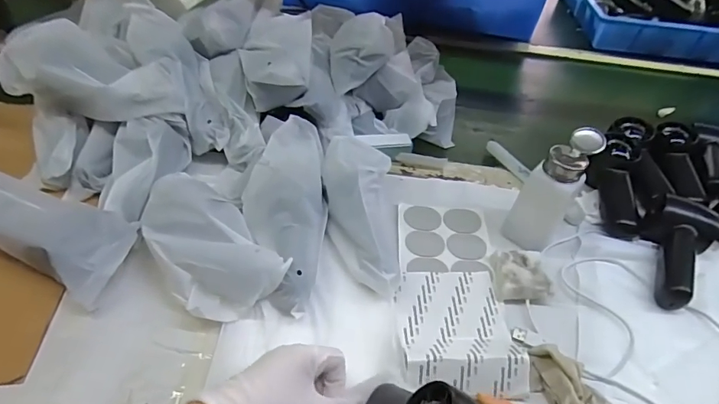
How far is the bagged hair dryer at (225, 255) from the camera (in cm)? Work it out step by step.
Edges: (154, 183), (269, 294)
Actual span ≈ 16.0 cm
Span in the image = √((269 - 154)² + (294 - 183)²) = 160 px
Focal length ≈ 450 px
Distance = focal length · actual span / span in the image = 450 · 16.0 / 160 = 45.0 cm
